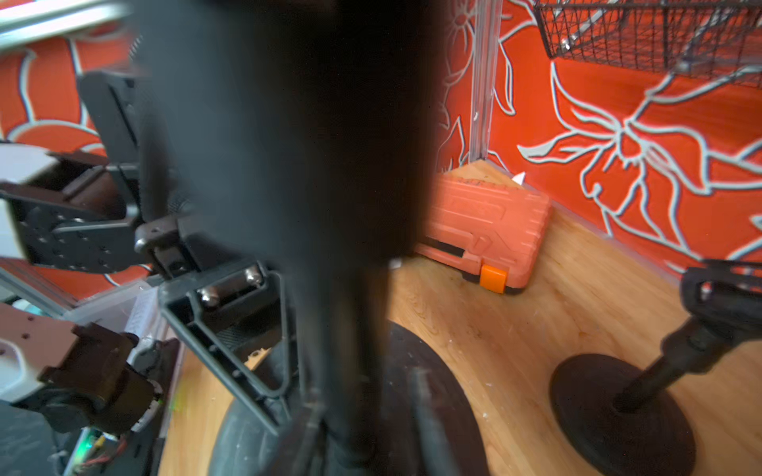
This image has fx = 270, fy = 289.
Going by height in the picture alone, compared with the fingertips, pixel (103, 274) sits higher.
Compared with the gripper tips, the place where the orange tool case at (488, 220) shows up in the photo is higher.
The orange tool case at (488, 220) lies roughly 405 mm from the fingertips.
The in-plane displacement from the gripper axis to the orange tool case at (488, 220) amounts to 189 mm to the right and 94 mm down.
